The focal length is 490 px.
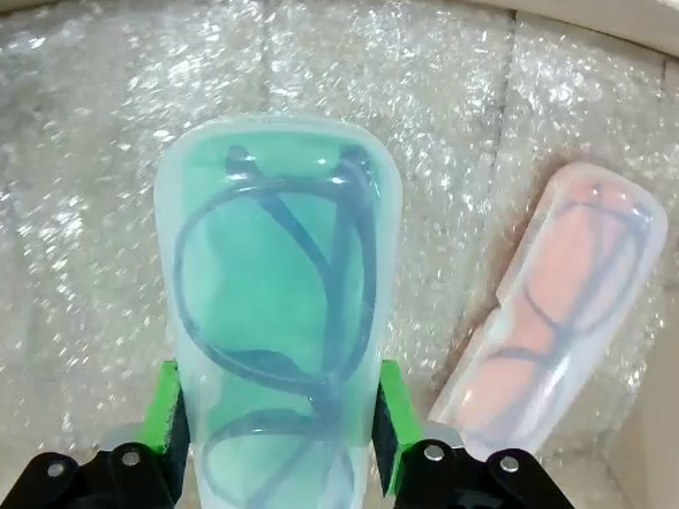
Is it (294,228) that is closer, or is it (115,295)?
(294,228)

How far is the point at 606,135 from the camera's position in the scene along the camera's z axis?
184 millimetres

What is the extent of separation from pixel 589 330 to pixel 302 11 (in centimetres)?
18.1

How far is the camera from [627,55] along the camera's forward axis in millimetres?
177

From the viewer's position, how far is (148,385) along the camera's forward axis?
23.5 centimetres

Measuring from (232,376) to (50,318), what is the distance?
148 mm

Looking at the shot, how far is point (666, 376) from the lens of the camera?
22.2 cm

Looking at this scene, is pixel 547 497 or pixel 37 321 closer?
pixel 547 497

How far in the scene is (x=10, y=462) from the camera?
0.188 m

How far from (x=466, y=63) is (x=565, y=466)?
0.238 meters

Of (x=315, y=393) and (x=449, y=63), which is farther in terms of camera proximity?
(x=449, y=63)

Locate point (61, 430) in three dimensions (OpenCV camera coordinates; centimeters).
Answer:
(-15.3, 9.7, 22.7)

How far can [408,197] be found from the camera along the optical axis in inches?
7.99

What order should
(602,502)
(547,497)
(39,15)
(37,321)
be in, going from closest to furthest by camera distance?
(547,497), (39,15), (37,321), (602,502)

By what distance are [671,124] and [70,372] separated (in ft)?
1.032

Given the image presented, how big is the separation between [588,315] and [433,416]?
0.091m

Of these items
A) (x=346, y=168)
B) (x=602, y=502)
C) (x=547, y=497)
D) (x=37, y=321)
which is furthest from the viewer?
(x=602, y=502)

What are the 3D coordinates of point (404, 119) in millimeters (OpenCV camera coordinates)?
(27, -54, 190)

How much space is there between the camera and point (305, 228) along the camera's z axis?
111 mm

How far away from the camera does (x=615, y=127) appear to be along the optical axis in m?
0.182

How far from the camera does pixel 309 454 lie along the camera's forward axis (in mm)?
126

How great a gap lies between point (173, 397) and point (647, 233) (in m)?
0.195

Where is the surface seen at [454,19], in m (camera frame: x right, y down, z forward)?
(0.046, -0.091, 0.171)
